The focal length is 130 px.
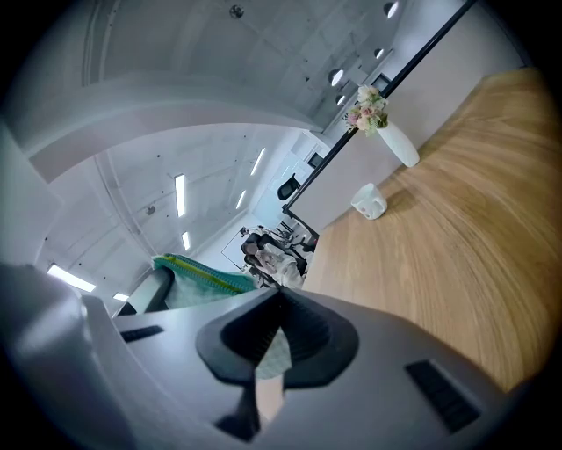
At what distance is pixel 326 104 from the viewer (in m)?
4.623

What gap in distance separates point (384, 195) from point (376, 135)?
23.9 centimetres

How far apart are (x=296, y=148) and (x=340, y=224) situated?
542.3cm

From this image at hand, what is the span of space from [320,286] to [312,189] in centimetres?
45.8

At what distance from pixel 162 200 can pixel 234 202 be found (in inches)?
137.02

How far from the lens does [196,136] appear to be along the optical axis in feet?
8.231

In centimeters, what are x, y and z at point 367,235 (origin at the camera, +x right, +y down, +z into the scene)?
(27.6, 4.4, 37.3)

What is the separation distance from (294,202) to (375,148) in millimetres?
480

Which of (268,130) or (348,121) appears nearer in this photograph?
(348,121)

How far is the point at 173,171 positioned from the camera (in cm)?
260.7

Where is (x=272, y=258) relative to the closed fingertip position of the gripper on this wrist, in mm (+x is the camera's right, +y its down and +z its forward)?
(-88, 415, 1501)

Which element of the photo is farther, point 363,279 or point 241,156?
point 241,156

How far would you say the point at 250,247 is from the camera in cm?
159.4

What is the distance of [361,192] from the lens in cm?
42.3

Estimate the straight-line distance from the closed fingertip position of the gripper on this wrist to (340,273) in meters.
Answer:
0.335

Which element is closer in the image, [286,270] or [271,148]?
[286,270]

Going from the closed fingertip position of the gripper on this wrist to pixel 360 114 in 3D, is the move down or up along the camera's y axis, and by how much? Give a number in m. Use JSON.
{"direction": "up", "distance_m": 0.376}

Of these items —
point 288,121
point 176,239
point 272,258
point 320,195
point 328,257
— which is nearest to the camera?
point 328,257

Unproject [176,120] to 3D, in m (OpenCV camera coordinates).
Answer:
(-0.859, -0.829, 0.755)

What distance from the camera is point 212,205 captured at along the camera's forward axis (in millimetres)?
5296

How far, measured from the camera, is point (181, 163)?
267.9 cm

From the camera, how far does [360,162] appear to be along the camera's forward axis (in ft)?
1.586

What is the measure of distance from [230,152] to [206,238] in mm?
3699

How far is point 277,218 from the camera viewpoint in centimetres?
612.5

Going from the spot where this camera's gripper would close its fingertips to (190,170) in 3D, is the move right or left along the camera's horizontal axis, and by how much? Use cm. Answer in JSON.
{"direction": "left", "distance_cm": 246.5}

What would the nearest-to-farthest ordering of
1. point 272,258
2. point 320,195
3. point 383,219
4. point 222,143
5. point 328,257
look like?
1. point 383,219
2. point 328,257
3. point 320,195
4. point 272,258
5. point 222,143

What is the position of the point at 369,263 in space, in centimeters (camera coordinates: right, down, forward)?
(22.7, 10.7, 29.2)
